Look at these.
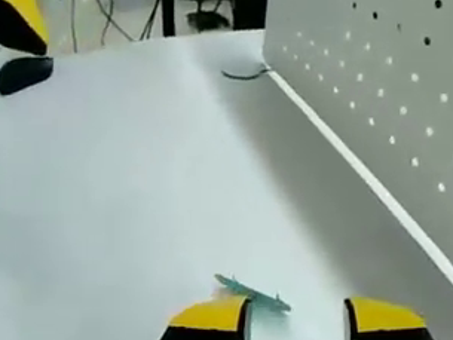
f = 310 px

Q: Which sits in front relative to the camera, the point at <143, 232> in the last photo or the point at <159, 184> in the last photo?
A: The point at <143, 232> in the last photo
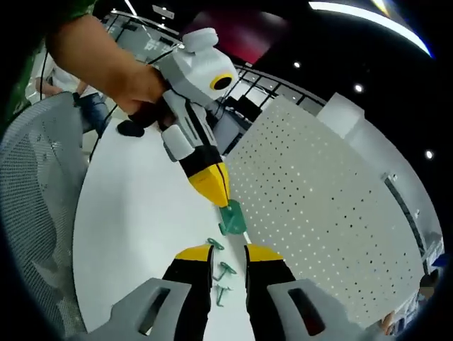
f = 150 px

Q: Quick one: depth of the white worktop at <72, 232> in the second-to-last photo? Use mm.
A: 203 mm
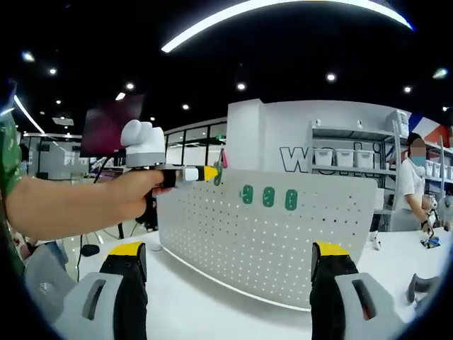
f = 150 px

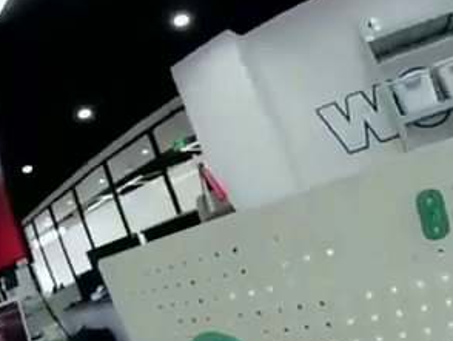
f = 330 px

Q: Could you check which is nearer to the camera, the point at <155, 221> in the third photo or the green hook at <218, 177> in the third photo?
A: The green hook at <218, 177> in the third photo
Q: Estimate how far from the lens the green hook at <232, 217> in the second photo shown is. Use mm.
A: 159 mm
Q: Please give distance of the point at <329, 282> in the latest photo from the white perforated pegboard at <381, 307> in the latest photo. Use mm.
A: 59 mm
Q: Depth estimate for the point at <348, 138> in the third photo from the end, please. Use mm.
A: 1964 mm
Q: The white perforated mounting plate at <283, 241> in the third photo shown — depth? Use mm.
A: 298 mm
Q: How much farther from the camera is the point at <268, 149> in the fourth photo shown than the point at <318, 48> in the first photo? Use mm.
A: 2373 mm
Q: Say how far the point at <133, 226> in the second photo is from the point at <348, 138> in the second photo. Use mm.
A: 2977 mm
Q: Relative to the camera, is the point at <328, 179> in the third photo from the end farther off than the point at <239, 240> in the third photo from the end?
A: No
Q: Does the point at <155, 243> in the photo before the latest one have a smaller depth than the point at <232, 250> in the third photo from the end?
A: No
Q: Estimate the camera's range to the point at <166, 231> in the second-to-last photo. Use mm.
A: 551 mm
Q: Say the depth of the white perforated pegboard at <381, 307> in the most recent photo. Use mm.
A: 266 mm
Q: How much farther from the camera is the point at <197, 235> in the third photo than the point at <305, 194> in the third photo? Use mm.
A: 171 mm
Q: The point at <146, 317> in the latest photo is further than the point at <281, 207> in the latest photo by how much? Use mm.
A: 129 mm
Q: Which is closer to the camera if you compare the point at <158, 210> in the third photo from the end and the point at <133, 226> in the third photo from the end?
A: The point at <133, 226> in the third photo from the end
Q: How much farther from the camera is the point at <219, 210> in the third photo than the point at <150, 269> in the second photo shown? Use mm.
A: 207 mm
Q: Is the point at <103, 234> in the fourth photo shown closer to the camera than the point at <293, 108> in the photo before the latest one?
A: No
